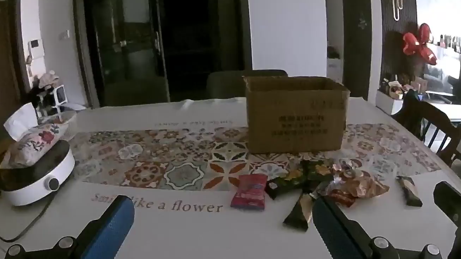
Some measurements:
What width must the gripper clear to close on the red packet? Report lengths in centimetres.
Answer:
4.8cm
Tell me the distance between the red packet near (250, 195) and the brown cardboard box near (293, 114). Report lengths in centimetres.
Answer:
20.0cm
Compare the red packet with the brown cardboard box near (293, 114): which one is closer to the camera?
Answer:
the red packet
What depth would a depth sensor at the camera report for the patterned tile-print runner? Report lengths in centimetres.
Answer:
51.7cm
